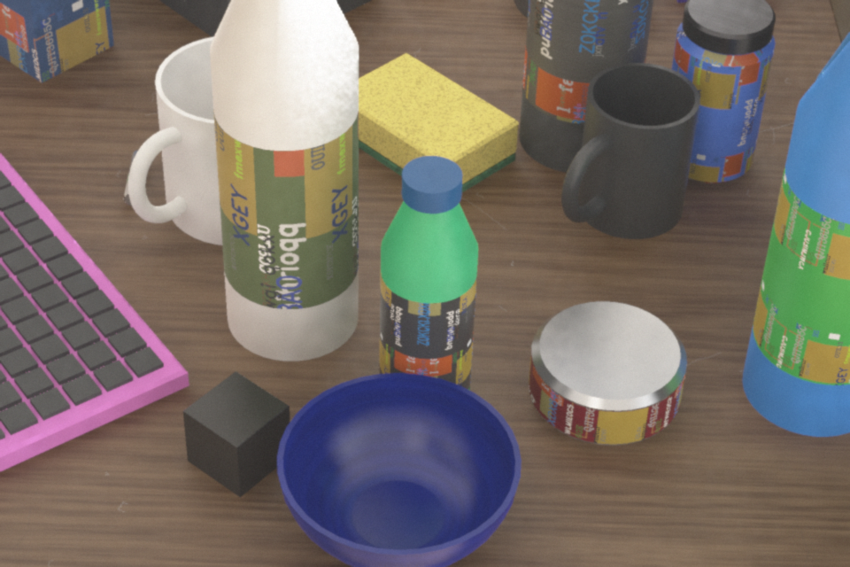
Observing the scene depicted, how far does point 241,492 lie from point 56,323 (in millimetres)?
158

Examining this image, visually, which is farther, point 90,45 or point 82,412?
point 90,45

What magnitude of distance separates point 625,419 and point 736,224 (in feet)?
0.697

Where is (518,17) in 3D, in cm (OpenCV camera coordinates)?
(6.7, -19.0, 127.3)

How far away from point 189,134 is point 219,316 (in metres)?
0.107

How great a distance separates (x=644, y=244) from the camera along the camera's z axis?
1.091 metres

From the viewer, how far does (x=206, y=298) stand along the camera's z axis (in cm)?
104.4

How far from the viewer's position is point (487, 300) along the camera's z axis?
41.30 inches

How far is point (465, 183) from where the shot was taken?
1.121 metres

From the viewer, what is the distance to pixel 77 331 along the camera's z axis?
99.6cm

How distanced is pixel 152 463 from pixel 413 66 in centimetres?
35.4

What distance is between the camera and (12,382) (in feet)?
3.181

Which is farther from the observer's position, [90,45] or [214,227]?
[90,45]

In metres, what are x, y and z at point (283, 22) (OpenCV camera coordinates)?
(-0.069, -0.128, 0.871)

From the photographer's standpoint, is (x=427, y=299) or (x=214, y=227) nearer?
(x=427, y=299)

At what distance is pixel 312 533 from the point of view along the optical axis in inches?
33.94

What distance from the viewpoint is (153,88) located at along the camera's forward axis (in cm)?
119.8
